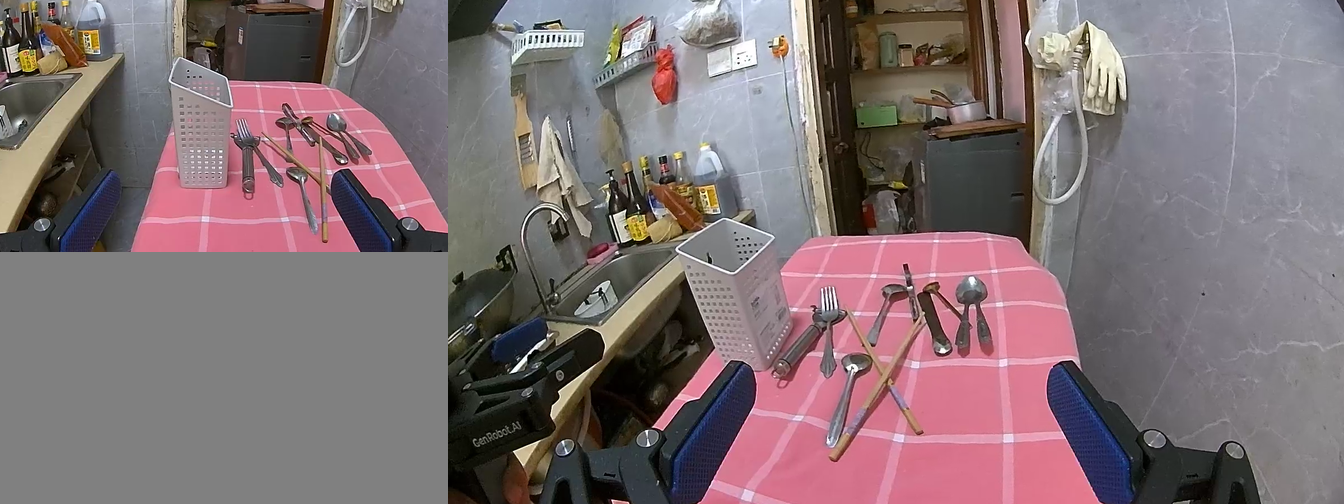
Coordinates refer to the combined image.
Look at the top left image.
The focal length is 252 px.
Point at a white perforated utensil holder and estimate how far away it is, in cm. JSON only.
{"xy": [201, 133], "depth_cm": 31.5}
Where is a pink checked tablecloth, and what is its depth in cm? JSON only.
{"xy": [243, 247], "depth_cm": 25.4}
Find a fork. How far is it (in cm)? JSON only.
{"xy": [251, 141], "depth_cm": 47.2}
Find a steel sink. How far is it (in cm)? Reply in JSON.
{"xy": [14, 109], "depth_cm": 65.7}
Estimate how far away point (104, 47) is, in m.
0.855
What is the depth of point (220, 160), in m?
0.338
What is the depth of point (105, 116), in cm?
105.6
